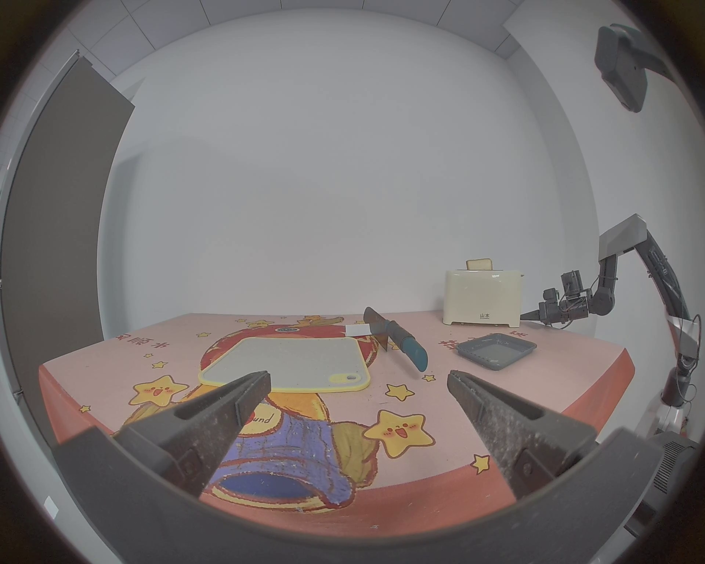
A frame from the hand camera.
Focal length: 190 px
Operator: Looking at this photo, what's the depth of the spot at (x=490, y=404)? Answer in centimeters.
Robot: The estimated depth of the spot at (x=490, y=404) from the camera is 5.9 cm.
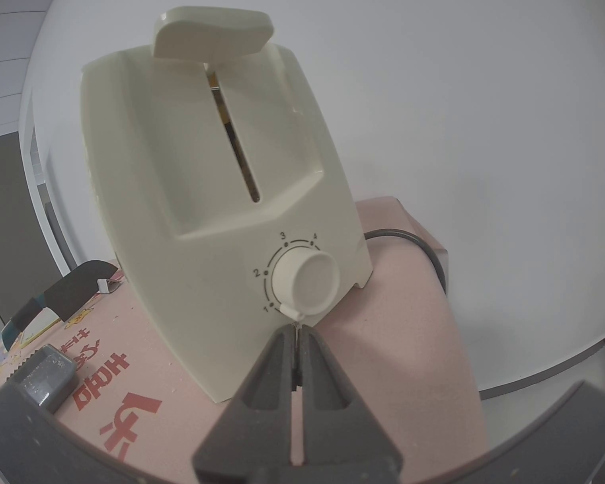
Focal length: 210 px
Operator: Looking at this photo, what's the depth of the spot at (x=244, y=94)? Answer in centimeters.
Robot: The estimated depth of the spot at (x=244, y=94) from the camera is 7.8 cm.
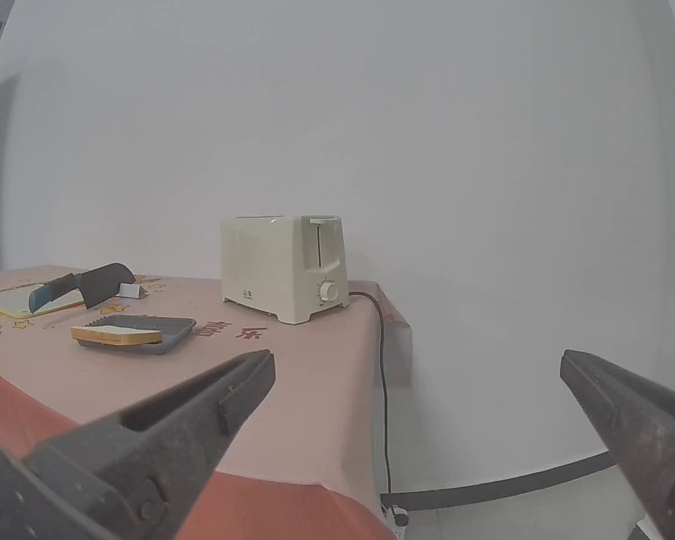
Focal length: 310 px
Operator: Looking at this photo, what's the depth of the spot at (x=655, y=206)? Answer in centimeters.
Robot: The estimated depth of the spot at (x=655, y=206) from the camera is 53.0 cm.
